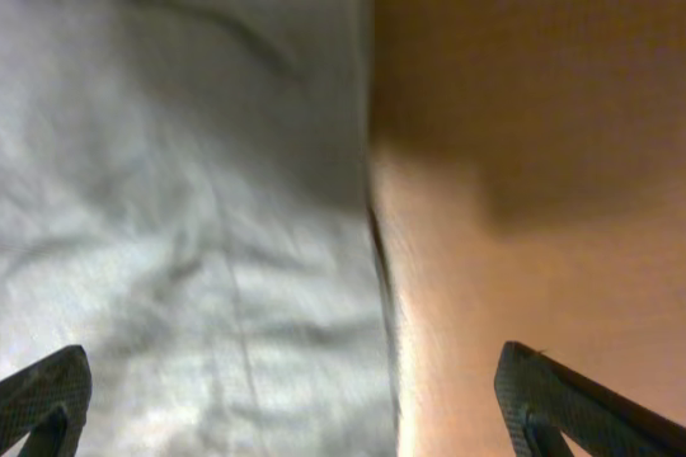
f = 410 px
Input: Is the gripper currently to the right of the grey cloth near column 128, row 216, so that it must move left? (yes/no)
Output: Yes
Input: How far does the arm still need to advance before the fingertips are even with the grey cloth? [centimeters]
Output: 4.8
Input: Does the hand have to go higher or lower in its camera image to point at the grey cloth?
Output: up
